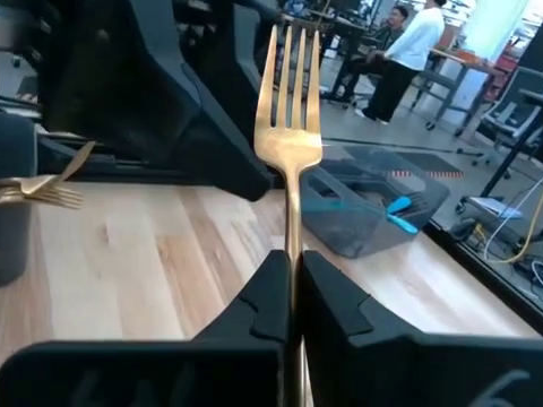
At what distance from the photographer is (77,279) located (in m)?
0.297

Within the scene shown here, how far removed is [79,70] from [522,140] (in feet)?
11.954

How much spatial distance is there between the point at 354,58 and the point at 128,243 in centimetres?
438.1

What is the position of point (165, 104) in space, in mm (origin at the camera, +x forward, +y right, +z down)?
(128, -37, -35)

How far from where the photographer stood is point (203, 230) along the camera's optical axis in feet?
1.345

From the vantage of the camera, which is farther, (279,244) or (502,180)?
(502,180)

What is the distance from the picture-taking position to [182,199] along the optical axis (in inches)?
17.69

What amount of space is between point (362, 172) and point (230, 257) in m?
0.322

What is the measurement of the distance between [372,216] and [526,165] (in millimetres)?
3481

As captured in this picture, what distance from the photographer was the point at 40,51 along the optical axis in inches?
4.62

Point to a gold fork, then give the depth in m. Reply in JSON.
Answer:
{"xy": [291, 124], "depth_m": 0.133}

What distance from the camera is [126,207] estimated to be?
0.400m

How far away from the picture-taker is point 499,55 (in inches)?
170.29

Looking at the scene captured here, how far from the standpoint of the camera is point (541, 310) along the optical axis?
1.486ft

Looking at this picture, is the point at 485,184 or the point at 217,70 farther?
the point at 485,184

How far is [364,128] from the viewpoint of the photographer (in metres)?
3.982

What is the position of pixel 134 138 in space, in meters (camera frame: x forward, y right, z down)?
(0.135, -0.052, -0.024)

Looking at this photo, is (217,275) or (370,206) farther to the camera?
(370,206)
